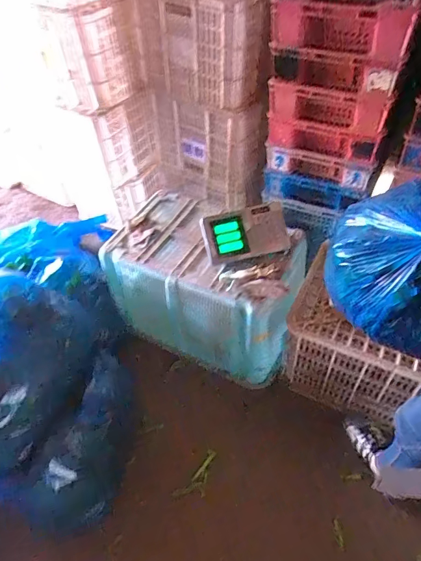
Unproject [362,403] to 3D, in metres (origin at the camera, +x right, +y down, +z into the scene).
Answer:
(0.442, 0.359, 1.170)

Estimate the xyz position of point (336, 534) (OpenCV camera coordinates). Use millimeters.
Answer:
(336, 679, 1072)

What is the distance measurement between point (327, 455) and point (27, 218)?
5.807ft

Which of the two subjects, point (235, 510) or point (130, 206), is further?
point (130, 206)

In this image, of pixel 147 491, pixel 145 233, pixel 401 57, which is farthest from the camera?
pixel 145 233

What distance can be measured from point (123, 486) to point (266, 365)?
22.30 inches

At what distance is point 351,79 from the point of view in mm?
1071

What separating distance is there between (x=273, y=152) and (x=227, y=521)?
3.744ft

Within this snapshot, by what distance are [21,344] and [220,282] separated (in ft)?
1.803

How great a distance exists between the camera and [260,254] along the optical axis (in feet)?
4.027

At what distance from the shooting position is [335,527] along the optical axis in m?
1.083

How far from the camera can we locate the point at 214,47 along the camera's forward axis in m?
1.199

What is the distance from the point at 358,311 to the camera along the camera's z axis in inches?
31.09

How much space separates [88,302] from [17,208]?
107.7 centimetres

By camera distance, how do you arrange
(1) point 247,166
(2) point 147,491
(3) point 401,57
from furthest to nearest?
1. (1) point 247,166
2. (2) point 147,491
3. (3) point 401,57

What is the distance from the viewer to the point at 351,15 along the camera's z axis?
0.929 m

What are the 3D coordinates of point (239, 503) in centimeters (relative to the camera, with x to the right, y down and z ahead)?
(8.6, 66.1, 118.9)

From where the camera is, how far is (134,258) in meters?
1.260

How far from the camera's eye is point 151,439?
124.3 centimetres

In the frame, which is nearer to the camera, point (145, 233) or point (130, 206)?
point (145, 233)

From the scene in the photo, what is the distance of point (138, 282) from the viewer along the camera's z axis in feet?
4.278

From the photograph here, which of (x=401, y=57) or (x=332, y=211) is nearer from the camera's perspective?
(x=401, y=57)

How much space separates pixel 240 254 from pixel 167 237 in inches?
10.30
